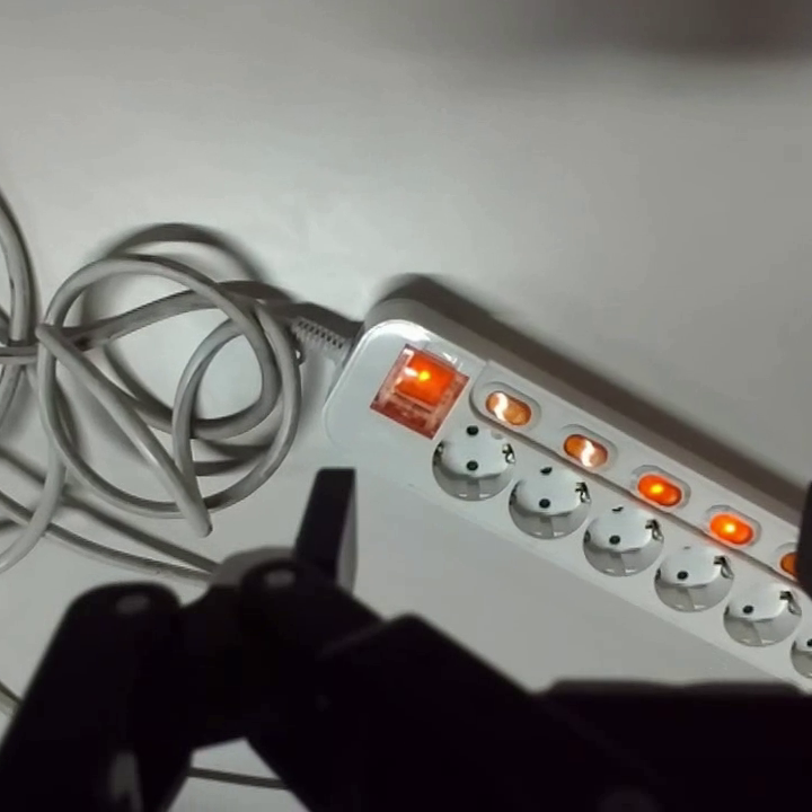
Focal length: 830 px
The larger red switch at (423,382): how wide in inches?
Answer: approximately 1.3 in
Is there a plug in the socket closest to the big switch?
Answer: No, it's empty.
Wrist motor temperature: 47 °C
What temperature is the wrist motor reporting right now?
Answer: The wrist motor is reporting 47 °C.
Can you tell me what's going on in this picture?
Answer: A white power strip with glowing orange switches lies on a pale surface beside its coiled grey cable, with dark gripper parts in the foreground.
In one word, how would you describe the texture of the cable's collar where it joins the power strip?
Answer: Ribbed
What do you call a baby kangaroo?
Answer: A joey.
